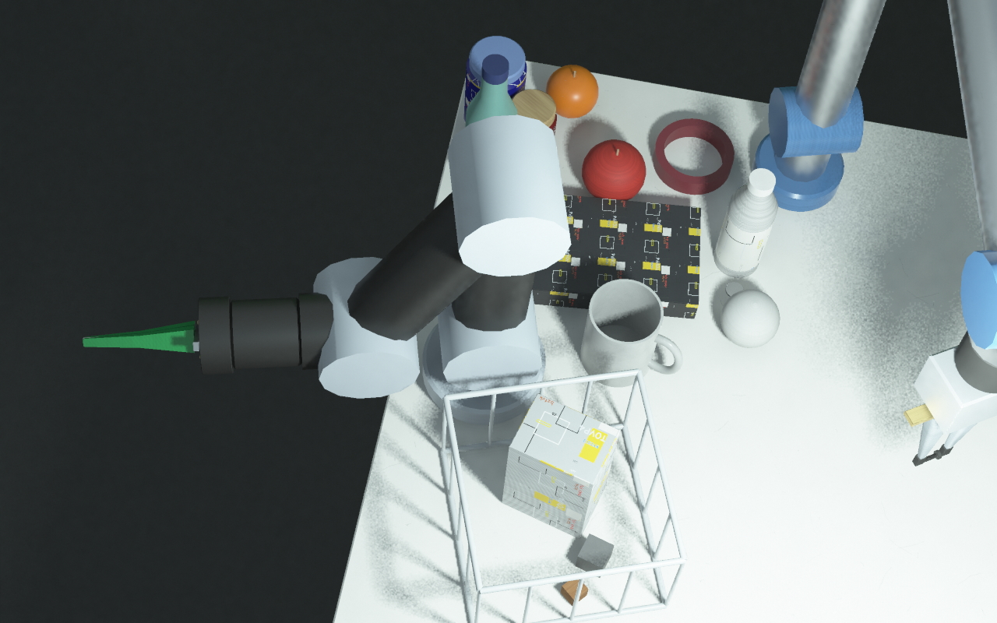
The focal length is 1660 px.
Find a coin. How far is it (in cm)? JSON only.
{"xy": [733, 288], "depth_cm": 198.3}
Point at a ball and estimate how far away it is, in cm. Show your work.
Pixel: (750, 318)
Endpoints: (720, 318), (779, 318)
Size in the image = 779 - 720 = 59 px
Actual size: about 6.6 cm
Distance from the camera = focal length * actual size / size in the image = 1660 * 6.6 / 59 = 185.7 cm
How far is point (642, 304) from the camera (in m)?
1.889
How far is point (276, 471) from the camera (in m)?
2.668
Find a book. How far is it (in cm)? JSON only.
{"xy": [627, 253], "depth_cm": 196.2}
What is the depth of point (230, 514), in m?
2.628
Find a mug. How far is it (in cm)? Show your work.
Pixel: (625, 322)
Endpoints: (631, 368), (633, 280)
Size in the image = sqrt((633 - 631)^2 + (368 - 280)^2) = 88 px
Actual size: about 9.9 cm
Distance from the camera = focal length * actual size / size in the image = 1660 * 9.9 / 88 = 186.8 cm
